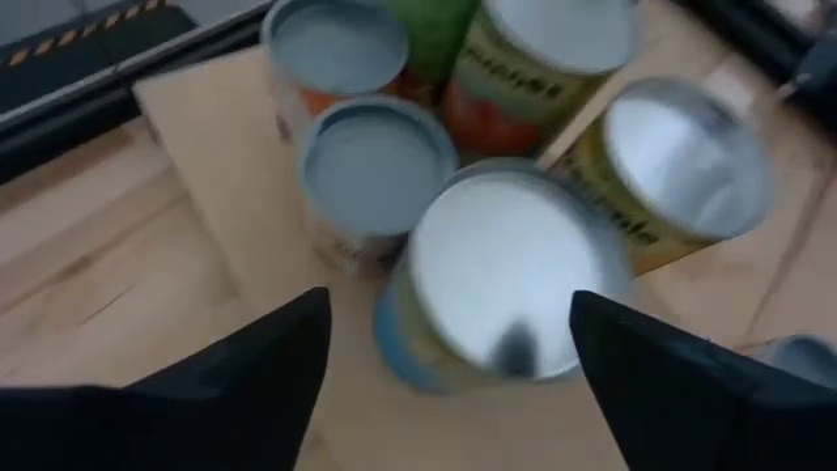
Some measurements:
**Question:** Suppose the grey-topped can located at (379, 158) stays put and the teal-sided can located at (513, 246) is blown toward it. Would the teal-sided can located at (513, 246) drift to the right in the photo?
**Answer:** no

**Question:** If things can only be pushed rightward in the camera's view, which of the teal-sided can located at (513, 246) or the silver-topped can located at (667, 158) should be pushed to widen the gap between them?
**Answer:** the silver-topped can

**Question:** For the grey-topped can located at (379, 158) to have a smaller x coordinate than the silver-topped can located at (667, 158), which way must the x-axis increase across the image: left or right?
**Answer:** right

